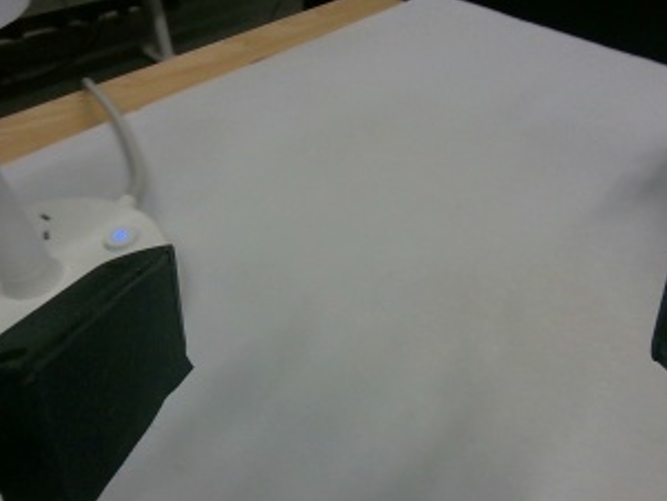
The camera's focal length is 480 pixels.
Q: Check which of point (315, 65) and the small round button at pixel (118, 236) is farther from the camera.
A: point (315, 65)
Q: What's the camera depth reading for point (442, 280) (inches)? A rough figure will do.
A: 10
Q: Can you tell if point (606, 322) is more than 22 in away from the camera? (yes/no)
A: No
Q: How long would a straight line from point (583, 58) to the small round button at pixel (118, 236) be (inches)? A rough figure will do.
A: 18
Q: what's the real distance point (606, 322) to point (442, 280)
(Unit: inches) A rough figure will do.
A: 3
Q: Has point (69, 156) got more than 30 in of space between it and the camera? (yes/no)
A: No
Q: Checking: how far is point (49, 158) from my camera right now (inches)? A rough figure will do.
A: 13
